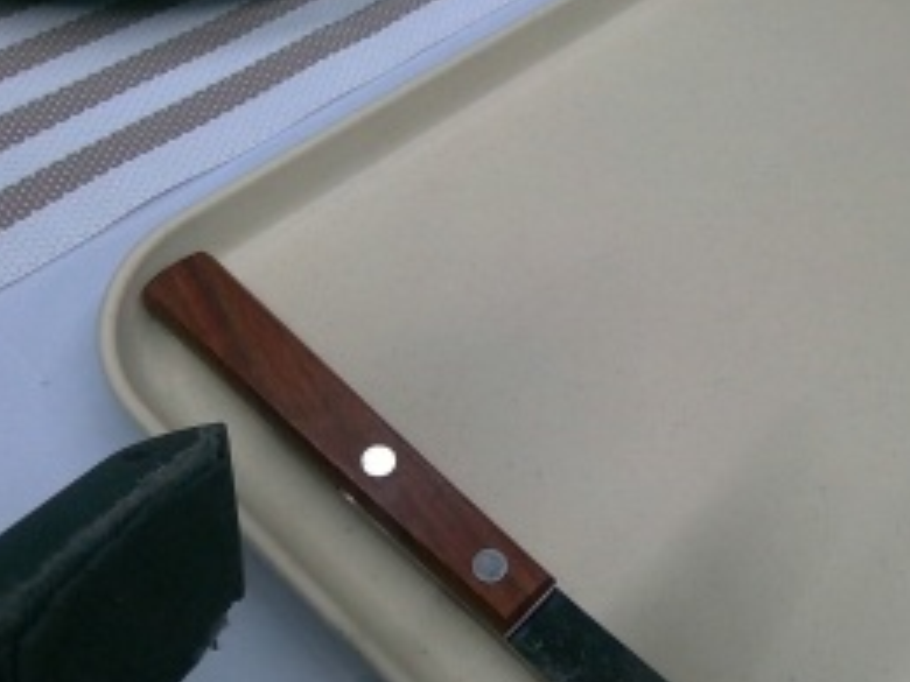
Moving the tray at 771,236 horizontally to reach the wooden handle at 194,295: right or left?
left
Does the width of the wooden handle at 194,295 fall short of 3cm? True or false?
true
